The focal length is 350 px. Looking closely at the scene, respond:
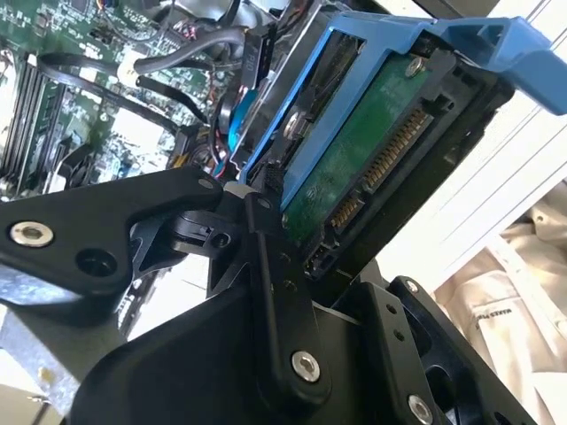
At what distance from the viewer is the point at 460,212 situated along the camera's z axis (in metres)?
0.44

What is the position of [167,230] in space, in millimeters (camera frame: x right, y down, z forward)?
(-32, 5, 98)

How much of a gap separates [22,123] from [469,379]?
415 millimetres

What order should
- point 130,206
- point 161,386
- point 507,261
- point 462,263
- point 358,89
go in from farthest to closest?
point 507,261, point 462,263, point 358,89, point 130,206, point 161,386

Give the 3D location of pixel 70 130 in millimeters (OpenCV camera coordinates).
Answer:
(-216, -83, 355)

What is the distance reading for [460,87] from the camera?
0.08 m

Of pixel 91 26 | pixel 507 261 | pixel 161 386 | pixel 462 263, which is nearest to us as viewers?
pixel 161 386

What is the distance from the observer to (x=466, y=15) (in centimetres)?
17.6

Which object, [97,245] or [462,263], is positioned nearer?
[97,245]

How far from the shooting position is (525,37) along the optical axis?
70 millimetres

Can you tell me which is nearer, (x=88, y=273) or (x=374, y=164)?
(x=88, y=273)

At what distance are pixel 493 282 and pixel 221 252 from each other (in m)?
0.64

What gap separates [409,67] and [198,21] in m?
0.27

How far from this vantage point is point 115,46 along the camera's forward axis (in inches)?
12.48

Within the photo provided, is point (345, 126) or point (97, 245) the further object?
point (345, 126)

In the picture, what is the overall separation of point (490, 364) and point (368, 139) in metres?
0.59

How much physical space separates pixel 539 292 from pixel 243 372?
25.57 inches

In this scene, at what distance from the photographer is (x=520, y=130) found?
38.1 centimetres

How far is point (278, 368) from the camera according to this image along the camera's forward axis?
0.199ft

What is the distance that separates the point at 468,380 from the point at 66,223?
3.94 inches

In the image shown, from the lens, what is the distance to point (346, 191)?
0.10 meters

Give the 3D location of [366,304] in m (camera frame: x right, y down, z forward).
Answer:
(0.023, 0.025, 0.096)

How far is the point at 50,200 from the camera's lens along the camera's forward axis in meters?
0.07
